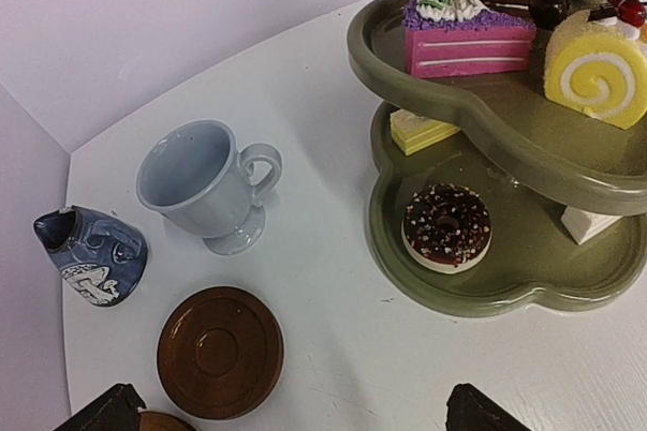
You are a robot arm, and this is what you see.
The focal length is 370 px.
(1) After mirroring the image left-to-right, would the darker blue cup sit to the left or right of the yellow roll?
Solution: Right
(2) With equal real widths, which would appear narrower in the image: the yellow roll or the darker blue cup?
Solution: The darker blue cup
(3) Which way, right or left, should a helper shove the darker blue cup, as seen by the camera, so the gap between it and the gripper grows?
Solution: Left
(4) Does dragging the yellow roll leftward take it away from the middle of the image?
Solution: No
